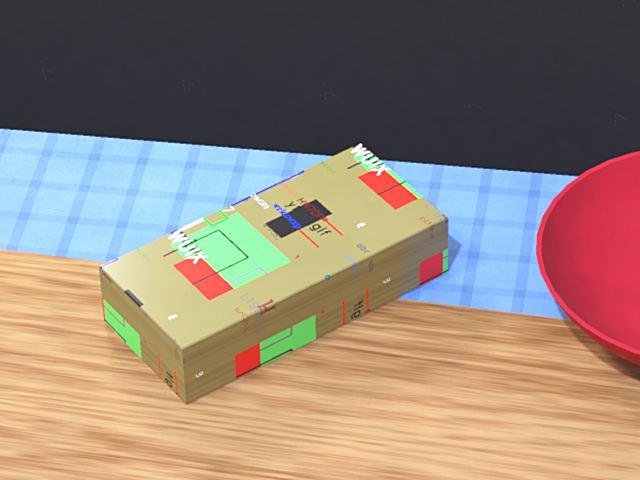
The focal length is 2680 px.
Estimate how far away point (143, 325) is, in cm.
148.5
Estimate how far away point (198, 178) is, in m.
1.63
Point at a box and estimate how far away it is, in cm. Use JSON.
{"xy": [273, 271], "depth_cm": 149.8}
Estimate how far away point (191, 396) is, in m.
1.48
